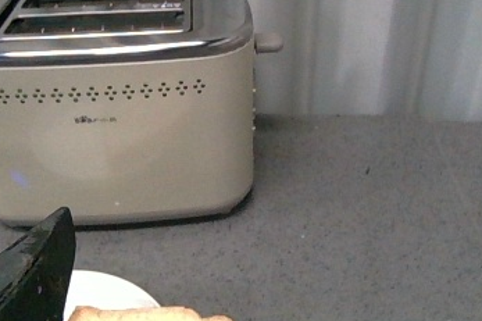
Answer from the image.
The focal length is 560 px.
Would a gripper starting at the left edge of the image have less or more risk of hitting the toaster than one at the right edge? more
Suppose a robot must pull the toaster, not push it, so it ends up further off-centre in the image. Which side of the toaster should the gripper hold, right or left? left
